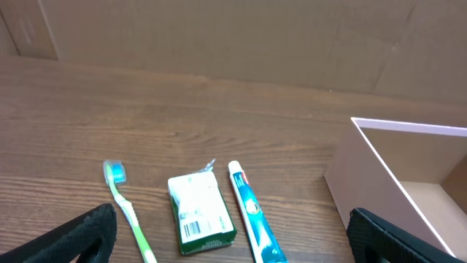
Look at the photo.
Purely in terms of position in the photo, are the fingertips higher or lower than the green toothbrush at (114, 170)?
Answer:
lower
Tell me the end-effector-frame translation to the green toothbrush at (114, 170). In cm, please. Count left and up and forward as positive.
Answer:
(15.4, -10.5, 17.9)
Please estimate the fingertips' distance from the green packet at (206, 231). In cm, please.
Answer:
15.0
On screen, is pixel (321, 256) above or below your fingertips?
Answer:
below
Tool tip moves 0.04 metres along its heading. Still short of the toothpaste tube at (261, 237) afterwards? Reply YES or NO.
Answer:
YES
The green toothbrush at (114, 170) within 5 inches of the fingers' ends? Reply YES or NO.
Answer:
NO
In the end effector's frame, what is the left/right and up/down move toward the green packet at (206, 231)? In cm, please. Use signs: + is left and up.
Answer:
(2.6, -11.5)
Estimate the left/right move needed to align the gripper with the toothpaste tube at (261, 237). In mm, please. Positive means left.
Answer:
-29
